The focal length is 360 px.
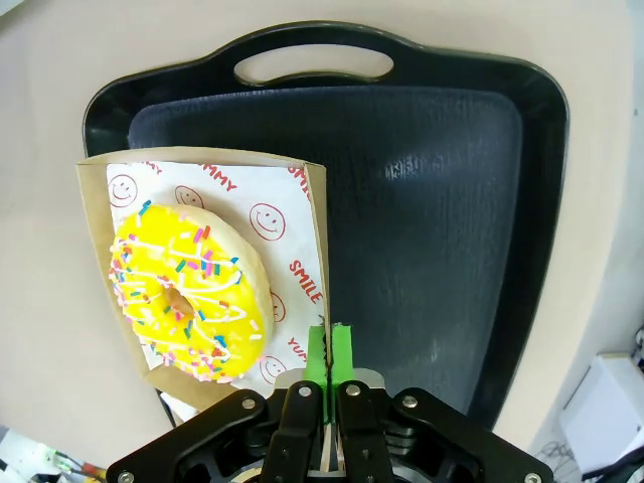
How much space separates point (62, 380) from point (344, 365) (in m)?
0.394

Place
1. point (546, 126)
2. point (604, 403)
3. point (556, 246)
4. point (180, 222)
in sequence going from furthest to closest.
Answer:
point (604, 403)
point (556, 246)
point (546, 126)
point (180, 222)

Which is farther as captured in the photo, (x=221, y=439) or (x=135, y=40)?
(x=135, y=40)

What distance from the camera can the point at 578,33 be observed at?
161 mm

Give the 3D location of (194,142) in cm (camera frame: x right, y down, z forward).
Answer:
(-7.8, -6.6, 20.7)

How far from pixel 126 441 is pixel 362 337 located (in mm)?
346

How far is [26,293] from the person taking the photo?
0.915 feet

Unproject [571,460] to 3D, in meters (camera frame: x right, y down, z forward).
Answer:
(1.661, 1.401, 1.747)

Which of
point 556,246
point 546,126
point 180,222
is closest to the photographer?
point 180,222

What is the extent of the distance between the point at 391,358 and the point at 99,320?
0.831 feet

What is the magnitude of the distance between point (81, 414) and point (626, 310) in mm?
1886

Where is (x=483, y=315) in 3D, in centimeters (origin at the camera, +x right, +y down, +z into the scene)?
(11.6, 4.7, 24.4)

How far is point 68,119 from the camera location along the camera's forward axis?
20.5 cm

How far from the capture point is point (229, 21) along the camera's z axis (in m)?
0.178

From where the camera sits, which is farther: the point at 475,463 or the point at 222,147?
the point at 222,147

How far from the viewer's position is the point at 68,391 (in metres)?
0.340

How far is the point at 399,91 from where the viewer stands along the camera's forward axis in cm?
18.7

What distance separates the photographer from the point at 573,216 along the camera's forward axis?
0.213 meters

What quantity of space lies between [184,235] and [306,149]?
0.320 ft

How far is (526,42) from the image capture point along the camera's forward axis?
6.68 inches

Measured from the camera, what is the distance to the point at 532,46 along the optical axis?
170 mm

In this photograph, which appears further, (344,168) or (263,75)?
(344,168)
